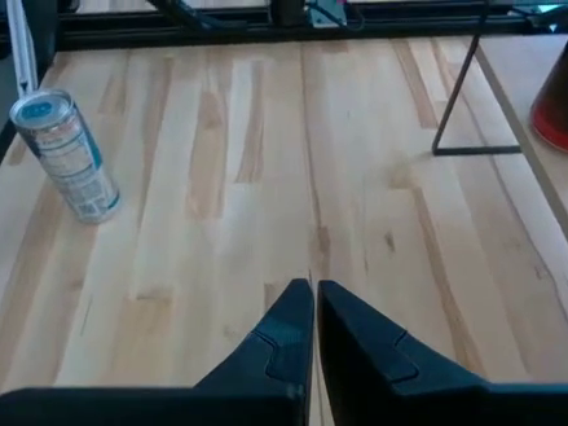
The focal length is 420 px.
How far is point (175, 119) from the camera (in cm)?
54.8
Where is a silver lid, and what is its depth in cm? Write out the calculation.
Position in the image: (42, 109)
Edge pixels: (10, 109), (71, 109)
Apparent size = 71 - 10 = 61 px
True size ~ 5.3 cm
Depth = focal length * true size / apparent size = 420 * 5.3 / 61 = 36.5 cm
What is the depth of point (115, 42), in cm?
64.8
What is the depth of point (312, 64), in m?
0.61
